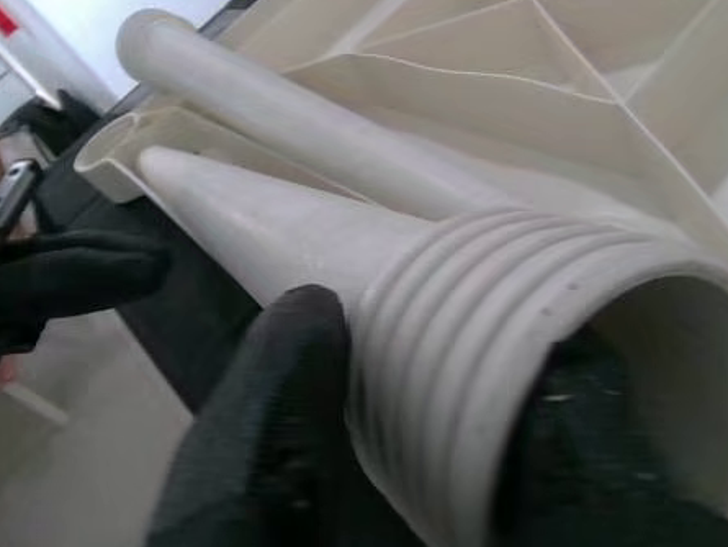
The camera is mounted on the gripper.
1. How long would a straight line from the point at [439, 262] to the point at [678, 269] be? Answer in millimeters. Leave out the unit.
27
2. How long would a straight line from the point at [174, 125] to the point at [218, 110] be? Answer in millimeters. Leave out the unit.
74
3. How long would a straight line from the point at [90, 257] to the point at [511, 349] be? Answer in millimeters. Leave out the unit.
224
4. Ranking the point at [678, 269] and the point at [90, 257] by distance from the camera, which comes out farther?
point at [90, 257]
5. I need to know if the point at [218, 110] is closer than 600 mm to the camera. (yes/no)
yes
